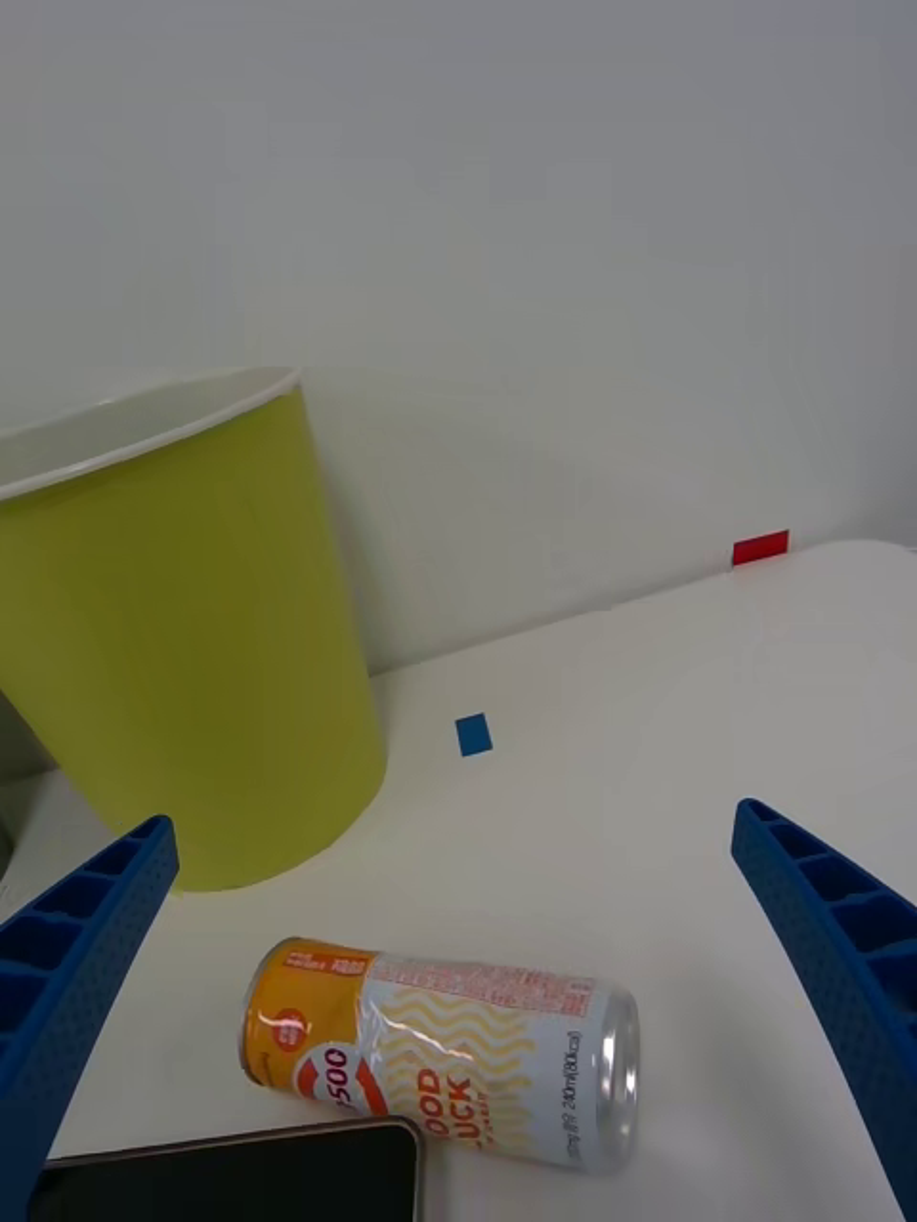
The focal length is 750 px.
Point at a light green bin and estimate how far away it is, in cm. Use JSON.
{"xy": [182, 650], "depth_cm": 31.7}
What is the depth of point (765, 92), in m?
0.424
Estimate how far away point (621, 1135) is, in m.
0.223
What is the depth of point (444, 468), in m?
0.491
